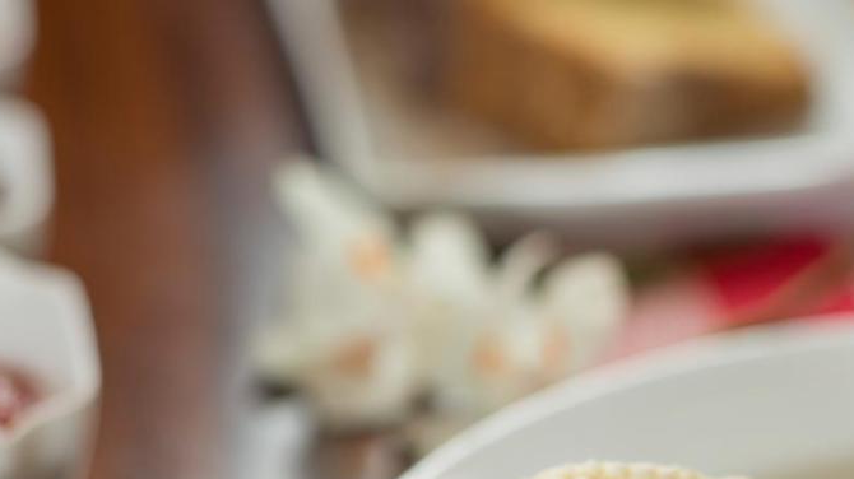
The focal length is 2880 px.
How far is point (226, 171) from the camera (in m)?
0.689
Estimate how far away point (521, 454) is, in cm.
50.7
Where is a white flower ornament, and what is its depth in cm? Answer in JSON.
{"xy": [426, 312], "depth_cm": 58.0}
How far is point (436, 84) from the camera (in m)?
0.731
